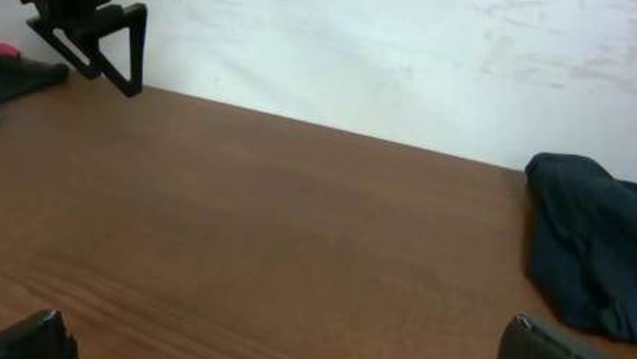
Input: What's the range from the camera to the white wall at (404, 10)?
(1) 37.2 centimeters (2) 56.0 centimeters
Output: 2
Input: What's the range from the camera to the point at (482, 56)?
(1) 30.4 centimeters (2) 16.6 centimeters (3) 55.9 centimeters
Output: 3
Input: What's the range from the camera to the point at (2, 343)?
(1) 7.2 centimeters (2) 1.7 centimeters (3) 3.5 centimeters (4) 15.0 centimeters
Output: 1
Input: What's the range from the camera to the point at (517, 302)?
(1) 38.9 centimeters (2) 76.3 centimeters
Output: 1
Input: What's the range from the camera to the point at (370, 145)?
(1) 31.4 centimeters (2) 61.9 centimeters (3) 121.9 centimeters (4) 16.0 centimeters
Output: 2
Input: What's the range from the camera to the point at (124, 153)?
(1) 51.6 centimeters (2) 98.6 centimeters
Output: 1
